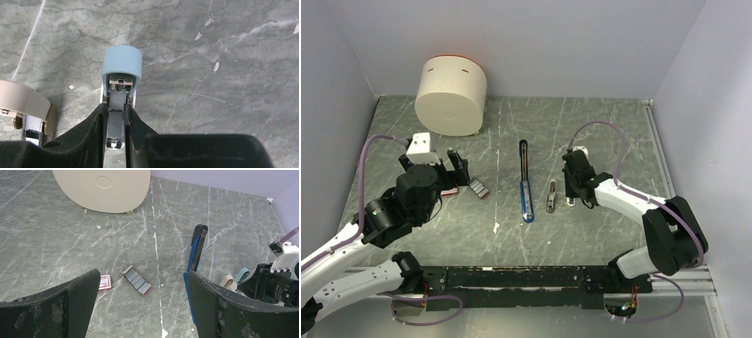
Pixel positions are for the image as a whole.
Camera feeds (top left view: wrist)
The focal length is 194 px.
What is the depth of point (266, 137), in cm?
18.8
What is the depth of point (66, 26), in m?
0.16
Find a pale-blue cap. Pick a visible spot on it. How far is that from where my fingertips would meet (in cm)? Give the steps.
Where the fingertips would meet: at (115, 109), depth ≈ 14.9 cm
Pale-blue cap: at (122, 65), depth ≈ 10.1 cm
Forward = object depth − fingertip depth = 10.1 − 14.9 = -4.8 cm
Right of the fingertips ≈ 0.5 cm
Down from the fingertips ≈ -2.9 cm
Straight-line distance = √(forward² + right² + down²) = √((-4.8)² + 0.5² + (-2.9)²) = 5.6 cm
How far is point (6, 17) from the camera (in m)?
0.16
